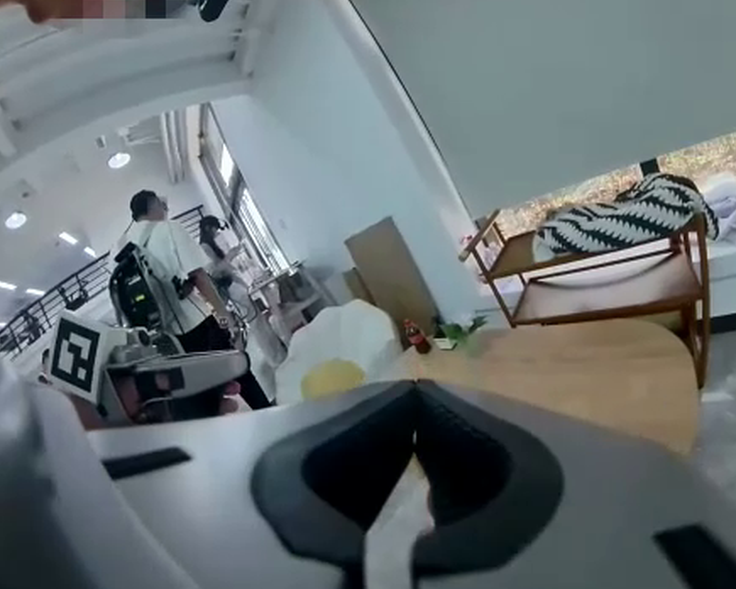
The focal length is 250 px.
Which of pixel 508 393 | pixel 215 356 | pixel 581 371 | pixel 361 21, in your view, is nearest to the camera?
pixel 215 356

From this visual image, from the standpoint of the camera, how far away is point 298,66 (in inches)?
51.18

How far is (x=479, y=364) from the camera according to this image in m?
0.791

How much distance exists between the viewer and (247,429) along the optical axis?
82mm

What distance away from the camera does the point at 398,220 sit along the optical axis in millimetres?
1450

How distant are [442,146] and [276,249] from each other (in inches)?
147.12

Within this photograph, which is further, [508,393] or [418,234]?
[418,234]

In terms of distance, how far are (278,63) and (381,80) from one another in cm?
99.0

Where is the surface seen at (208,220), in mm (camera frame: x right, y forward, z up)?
(-1425, 2092, 600)

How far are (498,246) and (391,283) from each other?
0.830 metres

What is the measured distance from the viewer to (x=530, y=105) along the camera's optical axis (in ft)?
2.429

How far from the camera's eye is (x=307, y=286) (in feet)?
7.539

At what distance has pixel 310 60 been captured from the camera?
3.938 feet

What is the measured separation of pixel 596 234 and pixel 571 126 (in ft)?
2.003

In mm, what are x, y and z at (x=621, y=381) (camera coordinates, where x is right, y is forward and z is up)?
(539, 388, -219)

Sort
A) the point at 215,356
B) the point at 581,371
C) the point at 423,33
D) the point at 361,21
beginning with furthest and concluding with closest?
the point at 361,21 > the point at 423,33 > the point at 581,371 > the point at 215,356

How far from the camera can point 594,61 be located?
0.456 meters

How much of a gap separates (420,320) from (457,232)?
81.6 centimetres

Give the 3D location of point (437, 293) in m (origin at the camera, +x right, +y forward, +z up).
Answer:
(0.432, 1.565, 0.000)

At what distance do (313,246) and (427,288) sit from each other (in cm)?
133.6

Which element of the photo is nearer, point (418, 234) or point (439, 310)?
point (418, 234)

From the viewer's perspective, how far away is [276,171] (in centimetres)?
225.5

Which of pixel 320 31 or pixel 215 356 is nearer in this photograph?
pixel 215 356
